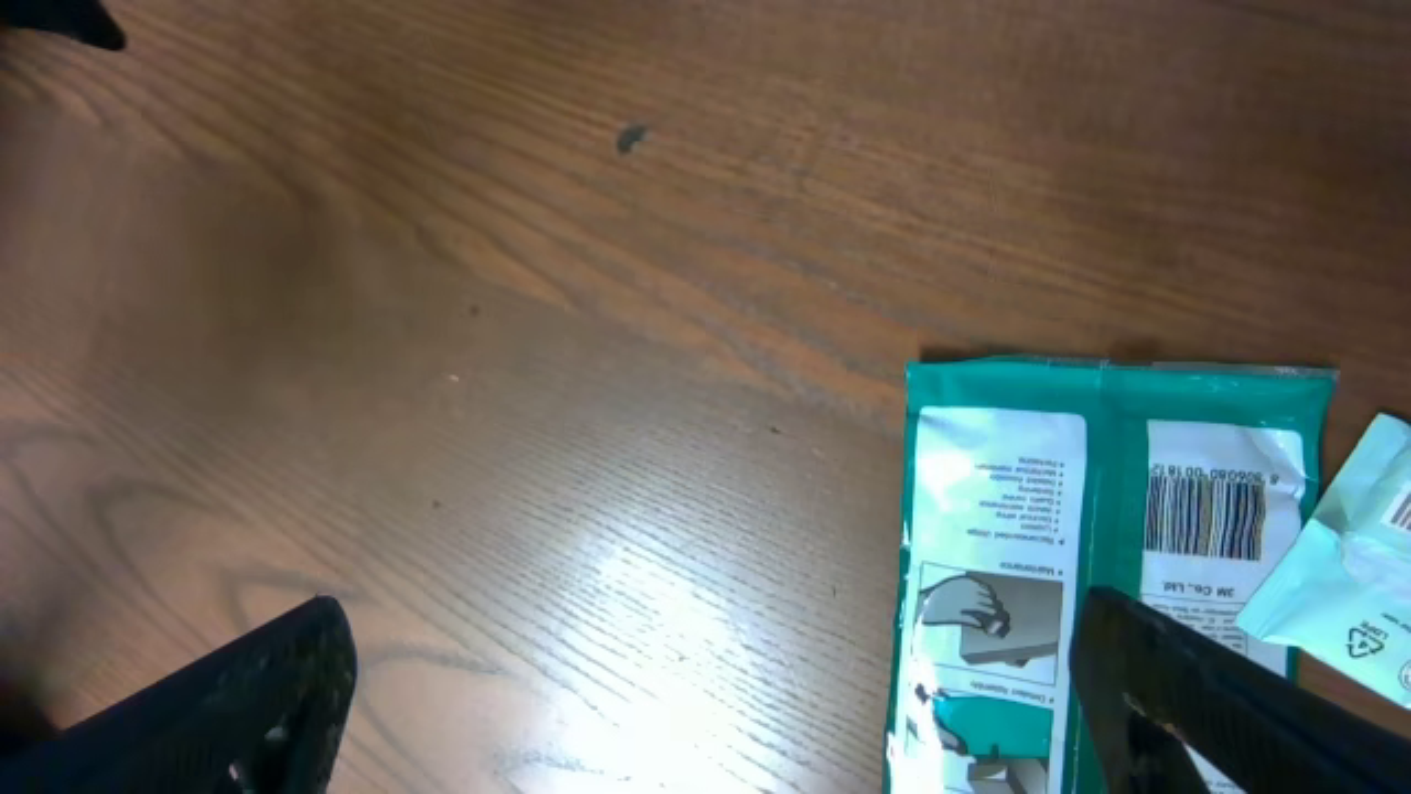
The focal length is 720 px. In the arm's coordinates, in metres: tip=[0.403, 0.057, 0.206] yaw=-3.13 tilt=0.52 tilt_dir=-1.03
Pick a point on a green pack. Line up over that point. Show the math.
Green pack: pixel (1105, 475)
Spot straight below the gripper: (844, 484)
Gap right in the image ≈ 0.095 m
Gap up in the image ≈ 0.008 m
Image right, in the arm's axes = (cos(yaw), sin(yaw)) = (cos(-3.13), sin(-3.13)) = (-1.000, -0.012)
Image up, in the arm's axes = (-sin(yaw), cos(yaw)) = (0.012, -1.000)
Move = gap right × image right + gap up × image up = 0.095 × (-1.000, -0.012) + 0.008 × (0.012, -1.000) = (-0.095, -0.009) m
Target = tip + move = (0.403, 0.057) + (-0.095, -0.009) = (0.308, 0.048) m
Distance to move = √((-0.095)² + (-0.009)²) = 0.095 m
Lined up before the move (within 0.02 m)? 0.095 ≥ 0.02, so no
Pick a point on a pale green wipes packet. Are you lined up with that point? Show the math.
Pale green wipes packet: pixel (1330, 605)
Spot straight below the gripper: (844, 484)
Gap right in the image ≈ 0.160 m
Gap up in the image ≈ -0.032 m
Image right, in the arm's axes = (cos(yaw), sin(yaw)) = (cos(-3.13), sin(-3.13)) = (-1.000, -0.012)
Image up, in the arm's axes = (-sin(yaw), cos(yaw)) = (0.012, -1.000)
Move = gap right × image right + gap up × image up = 0.160 × (-1.000, -0.012) + (-0.032) × (0.012, -1.000) = (-0.160, 0.030) m
Target = tip + move = (0.403, 0.057) + (-0.160, 0.030) = (0.243, 0.087) m
Distance to move = √((-0.160)² + 0.030²) = 0.163 m
Lined up (within 0.02 m)? 0.163 ≥ 0.02, so no
